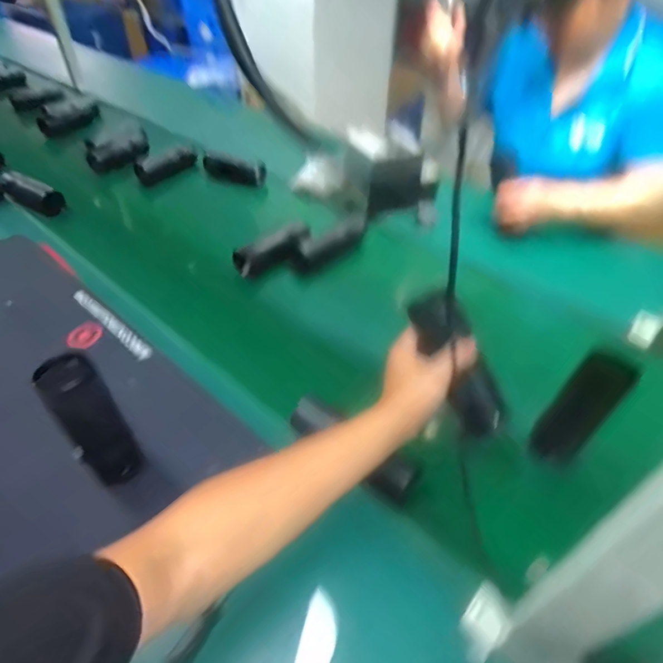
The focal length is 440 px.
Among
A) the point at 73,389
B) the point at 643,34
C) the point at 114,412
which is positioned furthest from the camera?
the point at 643,34

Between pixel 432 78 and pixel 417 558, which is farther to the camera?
pixel 432 78

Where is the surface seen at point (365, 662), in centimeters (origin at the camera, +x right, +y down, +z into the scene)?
(3.5, 34.5, 45.6)

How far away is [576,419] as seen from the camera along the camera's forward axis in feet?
1.688

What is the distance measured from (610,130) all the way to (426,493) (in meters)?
0.904

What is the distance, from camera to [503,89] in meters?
1.128

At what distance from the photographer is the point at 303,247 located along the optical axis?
87.3 centimetres

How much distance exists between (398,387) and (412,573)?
0.719 feet

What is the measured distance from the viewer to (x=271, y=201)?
4.473ft

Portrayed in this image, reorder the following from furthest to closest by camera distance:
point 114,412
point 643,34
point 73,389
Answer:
point 643,34 > point 114,412 > point 73,389

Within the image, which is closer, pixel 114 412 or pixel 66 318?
pixel 114 412

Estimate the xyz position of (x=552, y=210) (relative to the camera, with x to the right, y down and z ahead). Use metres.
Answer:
(0.483, -0.265, 0.954)

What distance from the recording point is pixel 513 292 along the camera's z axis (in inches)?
41.27

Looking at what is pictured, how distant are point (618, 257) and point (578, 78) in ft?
1.332

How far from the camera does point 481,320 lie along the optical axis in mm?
1082

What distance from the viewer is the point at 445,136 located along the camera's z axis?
1.091m

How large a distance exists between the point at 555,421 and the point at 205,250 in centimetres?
129.3

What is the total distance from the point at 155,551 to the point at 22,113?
8.021ft

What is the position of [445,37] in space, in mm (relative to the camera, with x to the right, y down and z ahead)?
(259, -668, 992)

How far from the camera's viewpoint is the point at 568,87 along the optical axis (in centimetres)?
97.8

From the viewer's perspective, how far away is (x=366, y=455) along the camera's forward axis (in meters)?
0.404

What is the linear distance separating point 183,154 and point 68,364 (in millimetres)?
1085

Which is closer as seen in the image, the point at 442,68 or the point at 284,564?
the point at 284,564
